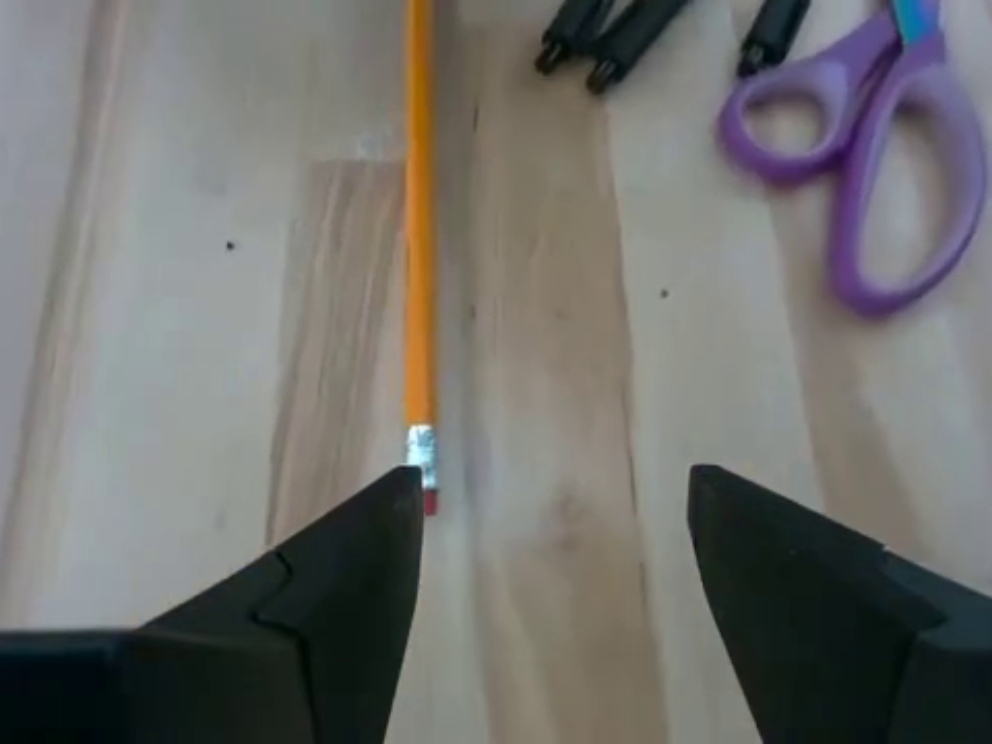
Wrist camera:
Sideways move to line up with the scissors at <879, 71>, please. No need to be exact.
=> Close to 10 centimeters to the right.
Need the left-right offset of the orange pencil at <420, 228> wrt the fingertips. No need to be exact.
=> 3 centimeters to the left, approximately.
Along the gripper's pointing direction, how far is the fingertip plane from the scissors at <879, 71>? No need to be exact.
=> Roughly 12 centimeters ahead of the tips.
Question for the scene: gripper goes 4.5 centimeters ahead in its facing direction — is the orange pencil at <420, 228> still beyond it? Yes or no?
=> Yes.
